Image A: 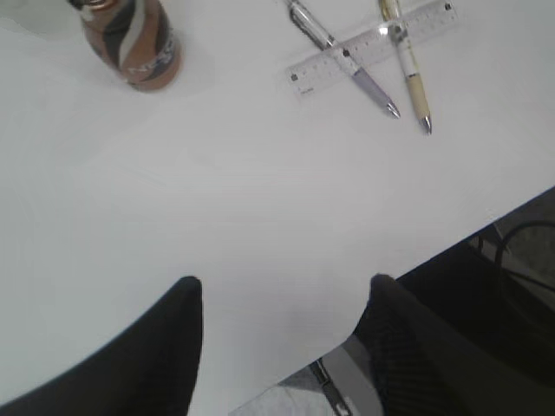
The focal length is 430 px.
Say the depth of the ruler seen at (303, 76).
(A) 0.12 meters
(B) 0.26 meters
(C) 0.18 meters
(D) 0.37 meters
D
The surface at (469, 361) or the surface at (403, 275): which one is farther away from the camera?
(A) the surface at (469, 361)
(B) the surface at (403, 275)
B
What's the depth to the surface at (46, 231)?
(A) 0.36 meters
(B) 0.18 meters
A
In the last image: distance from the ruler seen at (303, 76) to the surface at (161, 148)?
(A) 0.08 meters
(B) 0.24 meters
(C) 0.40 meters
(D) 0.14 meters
D
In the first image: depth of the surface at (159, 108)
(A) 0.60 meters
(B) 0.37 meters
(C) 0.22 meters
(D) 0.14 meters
B
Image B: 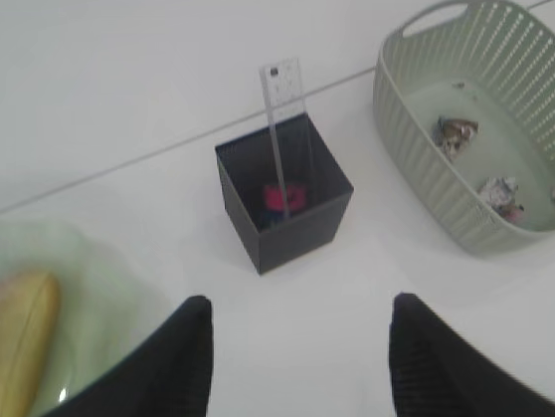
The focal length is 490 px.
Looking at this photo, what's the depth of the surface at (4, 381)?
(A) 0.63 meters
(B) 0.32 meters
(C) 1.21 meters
B
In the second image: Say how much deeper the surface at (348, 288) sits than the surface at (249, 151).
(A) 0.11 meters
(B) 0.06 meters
B
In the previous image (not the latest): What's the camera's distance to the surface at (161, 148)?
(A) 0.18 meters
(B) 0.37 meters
B
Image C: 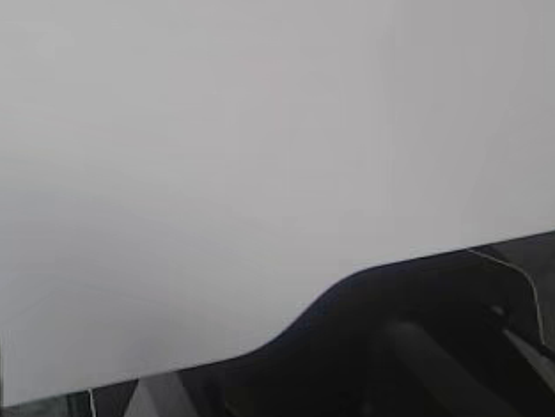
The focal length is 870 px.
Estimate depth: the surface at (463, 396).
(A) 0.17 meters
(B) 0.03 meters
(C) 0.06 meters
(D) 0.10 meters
D
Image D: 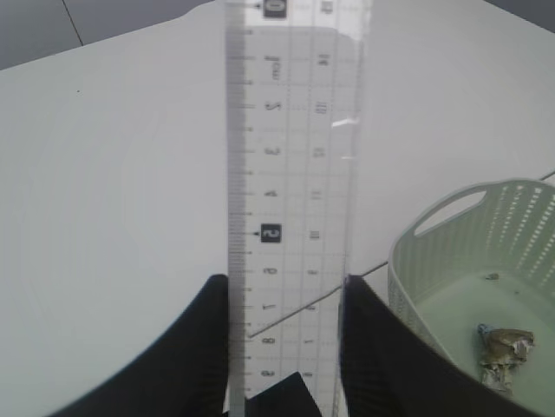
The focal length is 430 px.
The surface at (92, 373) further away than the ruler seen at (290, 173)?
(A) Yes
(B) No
A
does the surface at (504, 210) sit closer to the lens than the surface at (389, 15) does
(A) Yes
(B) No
A
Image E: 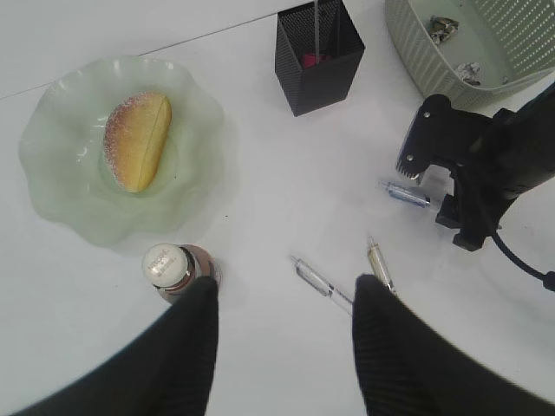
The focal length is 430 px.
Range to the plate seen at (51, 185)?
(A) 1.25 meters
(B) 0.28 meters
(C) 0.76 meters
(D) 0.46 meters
D
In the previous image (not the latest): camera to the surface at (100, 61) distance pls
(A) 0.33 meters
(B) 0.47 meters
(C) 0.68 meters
C
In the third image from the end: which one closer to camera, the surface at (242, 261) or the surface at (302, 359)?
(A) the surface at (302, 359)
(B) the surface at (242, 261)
B
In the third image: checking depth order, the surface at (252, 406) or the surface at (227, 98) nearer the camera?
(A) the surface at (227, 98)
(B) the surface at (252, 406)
A
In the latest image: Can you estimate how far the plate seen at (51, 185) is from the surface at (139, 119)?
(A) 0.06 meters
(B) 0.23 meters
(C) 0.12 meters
C
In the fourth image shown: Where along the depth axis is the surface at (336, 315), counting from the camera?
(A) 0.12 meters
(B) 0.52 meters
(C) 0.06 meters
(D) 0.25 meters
A
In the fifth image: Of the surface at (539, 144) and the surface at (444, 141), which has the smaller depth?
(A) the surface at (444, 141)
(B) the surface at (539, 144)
B
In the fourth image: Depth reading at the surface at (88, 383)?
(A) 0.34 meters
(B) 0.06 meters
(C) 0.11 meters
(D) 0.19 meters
A
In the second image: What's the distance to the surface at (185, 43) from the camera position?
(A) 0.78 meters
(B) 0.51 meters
B
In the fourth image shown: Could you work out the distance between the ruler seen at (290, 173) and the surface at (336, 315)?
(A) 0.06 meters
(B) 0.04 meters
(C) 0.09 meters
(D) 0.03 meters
B
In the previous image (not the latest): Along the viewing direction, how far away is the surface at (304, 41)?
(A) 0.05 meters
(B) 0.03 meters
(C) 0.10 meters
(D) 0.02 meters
C
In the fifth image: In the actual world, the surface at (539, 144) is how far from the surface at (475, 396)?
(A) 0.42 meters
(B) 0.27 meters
B
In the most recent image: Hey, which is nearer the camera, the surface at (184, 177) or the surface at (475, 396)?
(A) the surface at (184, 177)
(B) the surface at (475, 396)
B
